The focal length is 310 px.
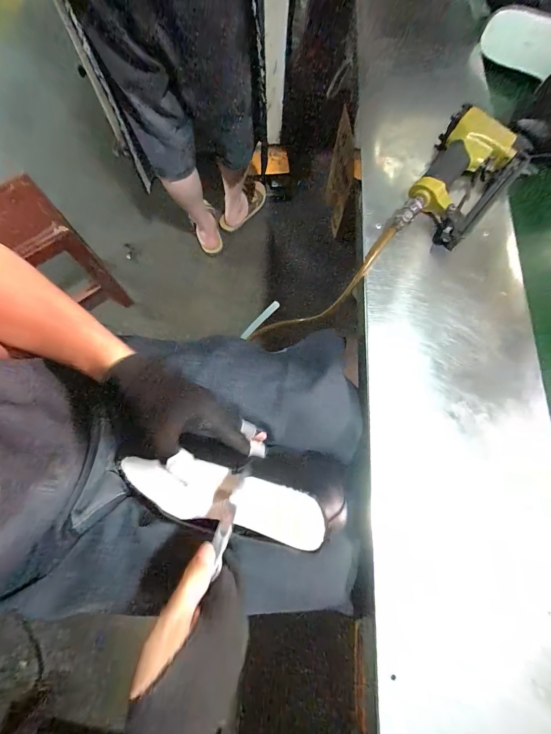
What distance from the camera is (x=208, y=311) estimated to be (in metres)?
1.42

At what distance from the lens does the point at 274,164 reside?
1.23 metres

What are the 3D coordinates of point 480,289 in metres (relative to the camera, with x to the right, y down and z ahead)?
(0.287, -0.108, 0.435)

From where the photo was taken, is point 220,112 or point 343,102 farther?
point 343,102

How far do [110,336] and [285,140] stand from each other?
134.4 cm

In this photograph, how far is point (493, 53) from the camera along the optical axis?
633 millimetres

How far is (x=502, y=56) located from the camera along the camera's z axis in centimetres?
64.0

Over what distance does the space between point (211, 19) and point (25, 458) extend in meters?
0.80

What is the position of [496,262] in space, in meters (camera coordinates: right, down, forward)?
(0.310, -0.146, 0.435)

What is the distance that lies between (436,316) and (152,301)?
1.42 metres

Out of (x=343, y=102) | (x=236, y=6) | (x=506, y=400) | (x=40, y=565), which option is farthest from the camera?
(x=343, y=102)

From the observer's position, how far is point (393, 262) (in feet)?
1.42

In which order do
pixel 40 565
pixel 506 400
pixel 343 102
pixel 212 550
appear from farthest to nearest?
pixel 343 102, pixel 506 400, pixel 40 565, pixel 212 550

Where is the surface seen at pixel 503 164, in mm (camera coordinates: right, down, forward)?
(343, -305, 468)

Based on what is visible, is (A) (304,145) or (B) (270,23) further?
(A) (304,145)

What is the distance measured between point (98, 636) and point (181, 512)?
100.6 centimetres

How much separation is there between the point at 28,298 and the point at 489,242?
0.56 meters

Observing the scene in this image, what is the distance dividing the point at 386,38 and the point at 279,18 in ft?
1.29

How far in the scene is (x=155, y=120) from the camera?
2.366 feet

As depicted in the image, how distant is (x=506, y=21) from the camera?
0.56m

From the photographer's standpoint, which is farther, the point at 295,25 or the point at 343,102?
the point at 343,102

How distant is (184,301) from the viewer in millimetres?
1441

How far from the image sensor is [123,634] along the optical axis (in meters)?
0.97
